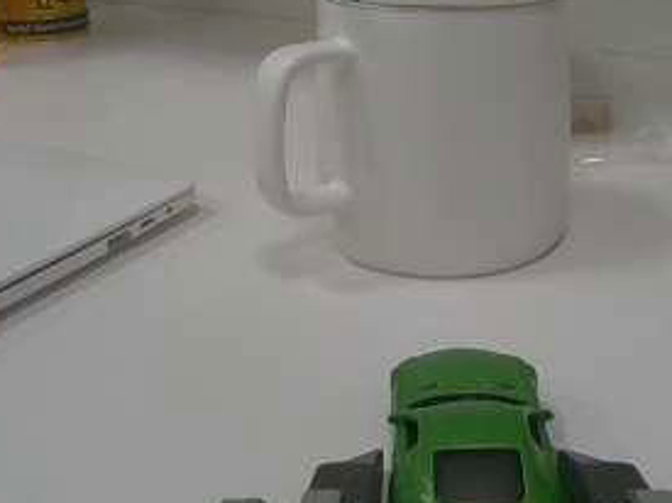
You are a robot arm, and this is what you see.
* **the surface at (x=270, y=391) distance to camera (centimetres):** 26.7
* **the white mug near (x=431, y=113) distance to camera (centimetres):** 30.0
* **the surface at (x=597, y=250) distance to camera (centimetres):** 34.0
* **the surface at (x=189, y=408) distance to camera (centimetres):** 26.1
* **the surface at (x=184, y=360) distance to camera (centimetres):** 28.5
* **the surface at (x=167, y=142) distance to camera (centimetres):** 47.5
